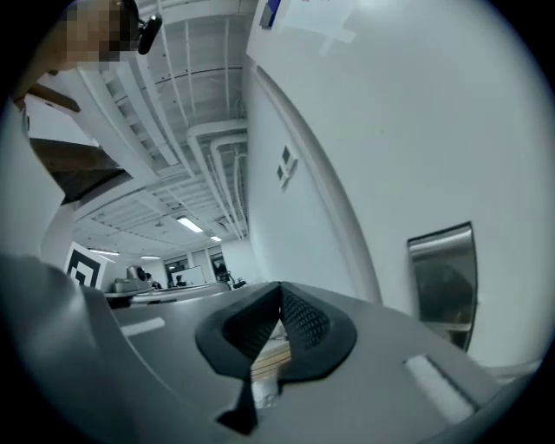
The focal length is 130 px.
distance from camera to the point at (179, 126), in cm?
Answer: 88.4 cm.
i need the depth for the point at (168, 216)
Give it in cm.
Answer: 190.2 cm.
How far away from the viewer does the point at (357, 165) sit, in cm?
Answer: 14.7 cm.
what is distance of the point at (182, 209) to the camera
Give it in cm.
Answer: 209.2 cm.
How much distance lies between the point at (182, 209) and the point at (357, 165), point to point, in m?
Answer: 2.735 m.
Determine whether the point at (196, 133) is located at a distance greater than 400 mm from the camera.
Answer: Yes.
